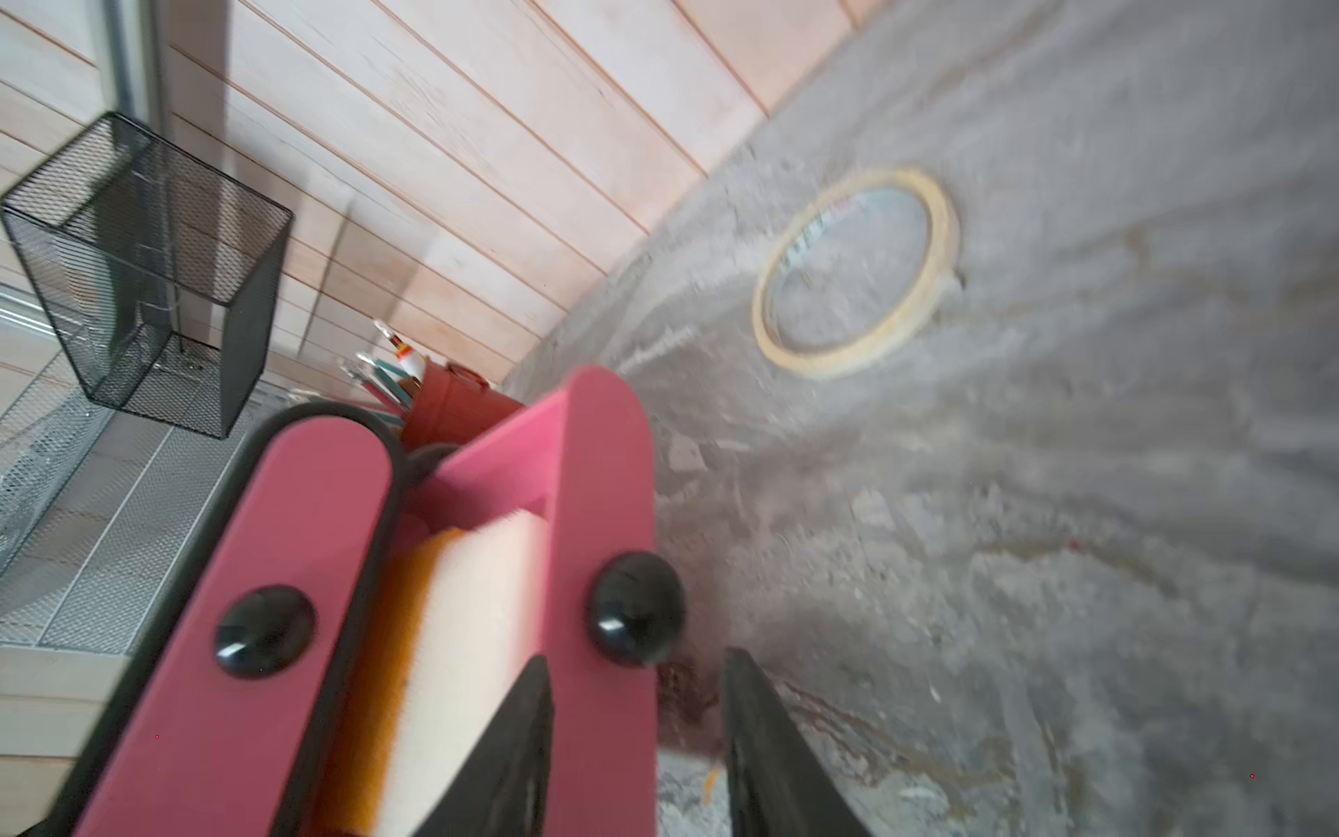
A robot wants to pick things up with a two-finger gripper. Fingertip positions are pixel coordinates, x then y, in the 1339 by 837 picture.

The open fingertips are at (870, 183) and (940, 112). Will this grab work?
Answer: No

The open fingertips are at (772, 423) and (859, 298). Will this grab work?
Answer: Yes

